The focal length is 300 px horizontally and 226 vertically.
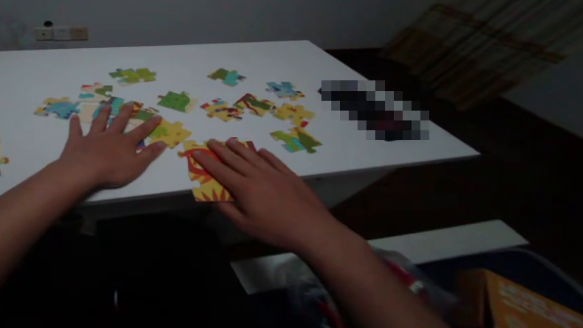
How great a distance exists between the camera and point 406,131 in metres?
0.626

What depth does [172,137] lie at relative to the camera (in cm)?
42.1

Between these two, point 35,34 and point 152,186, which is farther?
point 35,34

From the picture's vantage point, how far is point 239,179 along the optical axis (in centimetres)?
39.4

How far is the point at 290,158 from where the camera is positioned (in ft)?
1.540

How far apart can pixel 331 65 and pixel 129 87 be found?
1.487 ft

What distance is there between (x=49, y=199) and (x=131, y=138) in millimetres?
164

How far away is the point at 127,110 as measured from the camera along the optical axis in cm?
40.5

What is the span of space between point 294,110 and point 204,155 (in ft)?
0.710

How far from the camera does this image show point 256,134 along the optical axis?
49.0 centimetres

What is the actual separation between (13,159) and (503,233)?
97.1 centimetres

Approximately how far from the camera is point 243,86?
22.29 inches

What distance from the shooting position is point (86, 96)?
405 millimetres

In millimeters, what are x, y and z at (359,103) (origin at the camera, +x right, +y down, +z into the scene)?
(114, -140, 625)

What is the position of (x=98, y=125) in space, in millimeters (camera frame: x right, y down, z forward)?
(-251, -56, 371)

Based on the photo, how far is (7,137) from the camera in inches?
12.07

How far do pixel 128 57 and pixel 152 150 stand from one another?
1.095ft

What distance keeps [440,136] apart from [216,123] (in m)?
0.357

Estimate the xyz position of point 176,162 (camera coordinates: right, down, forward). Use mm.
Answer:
(-138, 6, 398)
